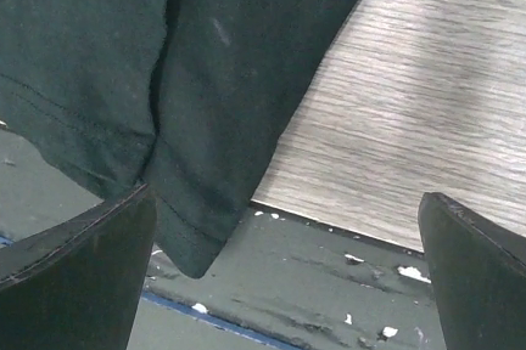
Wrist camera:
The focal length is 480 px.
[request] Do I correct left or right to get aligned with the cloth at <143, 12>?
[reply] For the cloth at <143, 12>, it's left.
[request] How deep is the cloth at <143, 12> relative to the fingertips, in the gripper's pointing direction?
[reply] Close to 2.9 inches.
